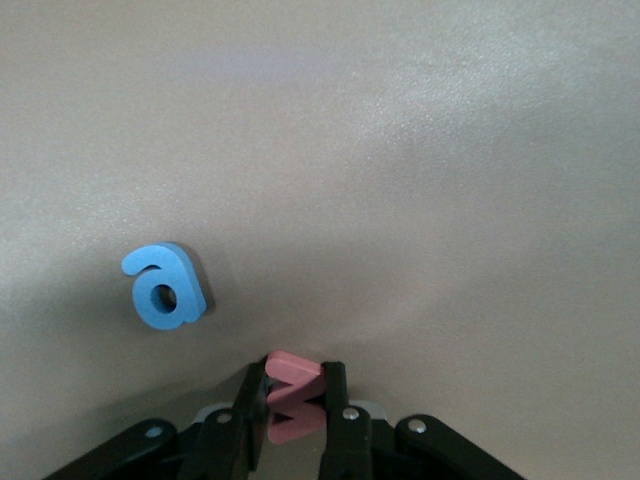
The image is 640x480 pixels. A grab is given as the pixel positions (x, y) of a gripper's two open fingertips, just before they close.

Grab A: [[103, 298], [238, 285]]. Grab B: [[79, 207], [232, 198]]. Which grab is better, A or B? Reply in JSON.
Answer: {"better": "A", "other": "misses"}

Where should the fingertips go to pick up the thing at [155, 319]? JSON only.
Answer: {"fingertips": [[112, 297], [225, 269]]}

